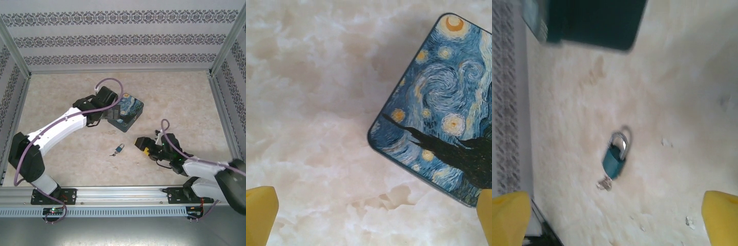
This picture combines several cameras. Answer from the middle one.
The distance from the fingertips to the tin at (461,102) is 0.148 metres.
